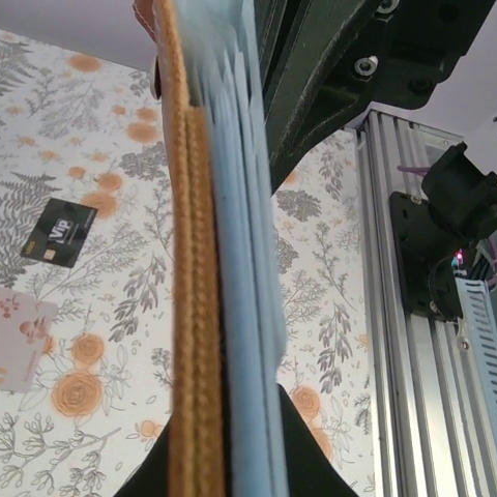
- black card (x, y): (60, 233)
